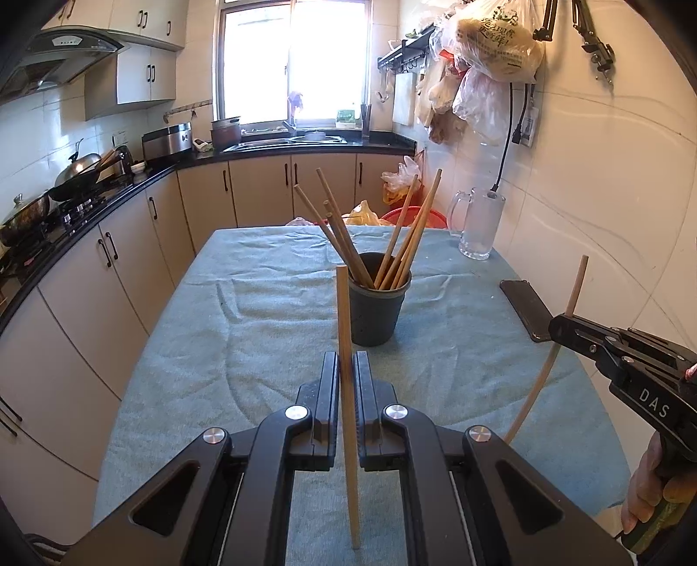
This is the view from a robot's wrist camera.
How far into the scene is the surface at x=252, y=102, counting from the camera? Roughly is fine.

159cm

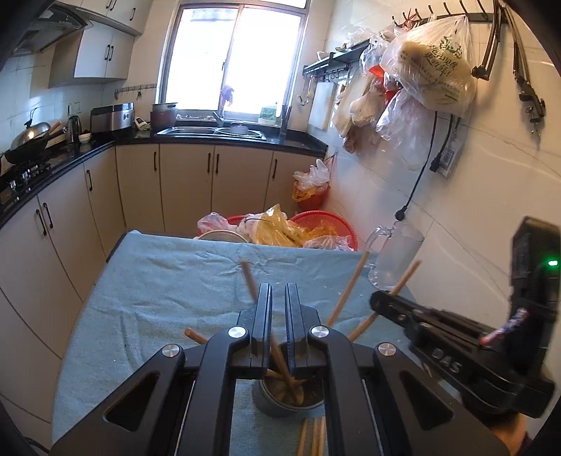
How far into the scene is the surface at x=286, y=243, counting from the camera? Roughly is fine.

80cm

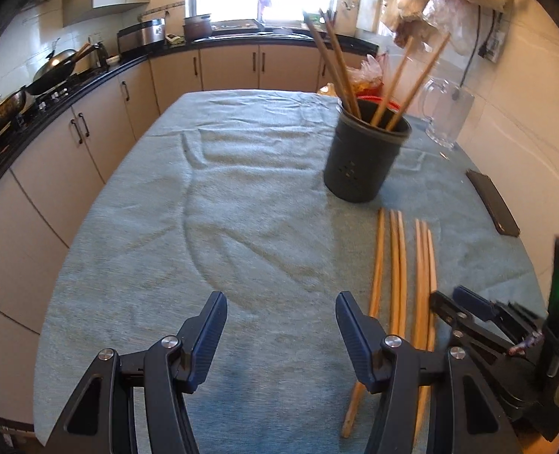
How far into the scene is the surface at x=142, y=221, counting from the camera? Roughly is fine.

22cm

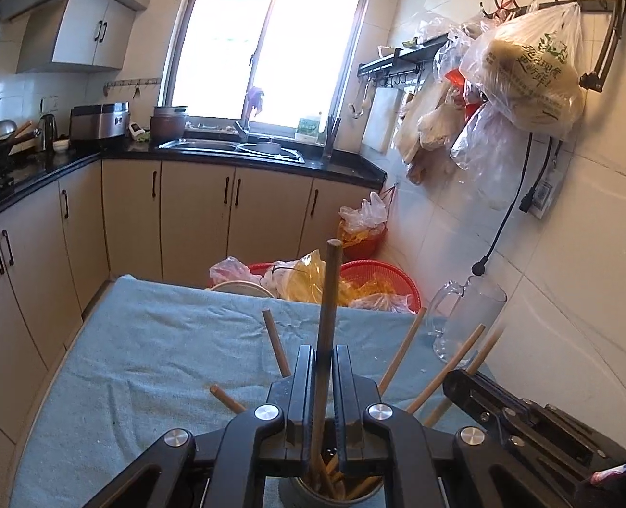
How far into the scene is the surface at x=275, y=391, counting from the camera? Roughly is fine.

9cm

